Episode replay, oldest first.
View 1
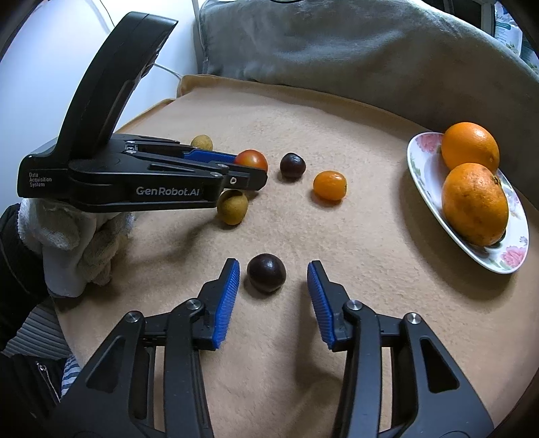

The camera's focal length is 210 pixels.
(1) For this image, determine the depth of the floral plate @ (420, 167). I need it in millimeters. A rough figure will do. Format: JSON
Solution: {"result_mm": 158}
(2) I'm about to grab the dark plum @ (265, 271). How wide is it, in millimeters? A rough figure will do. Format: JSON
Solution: {"result_mm": 23}
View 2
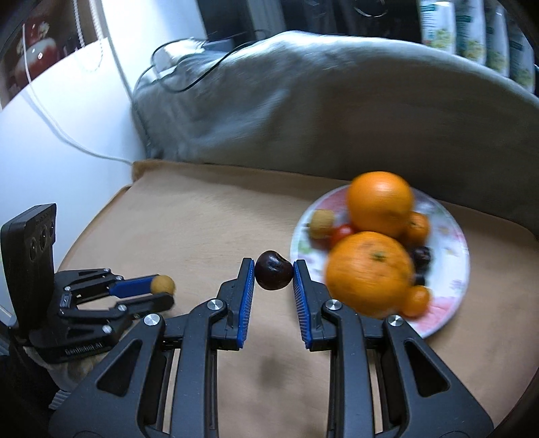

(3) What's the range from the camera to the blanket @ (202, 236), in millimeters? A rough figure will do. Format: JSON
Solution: {"result_mm": 264}
